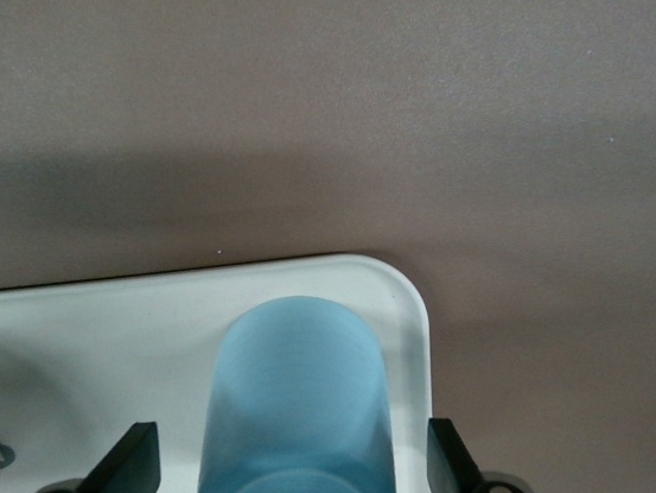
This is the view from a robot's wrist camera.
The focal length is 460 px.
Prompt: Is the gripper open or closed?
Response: It is open.

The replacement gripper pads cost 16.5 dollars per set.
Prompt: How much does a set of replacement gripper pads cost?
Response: 16.5 dollars

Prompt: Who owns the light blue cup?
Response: I can't tell from the photo who owns it.

Prompt: How far away from the viewer does the light blue cup seen at 297,416 sit?
Response: ~0.130 m.

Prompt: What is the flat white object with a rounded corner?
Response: It looks like a tray.

Prompt: Camera-to-spot at pixel 123,329 range?
Response: ~0.196 m.

Prompt: What is the depth value of the beige tray seen at 83,335?
Response: ~0.196 m.

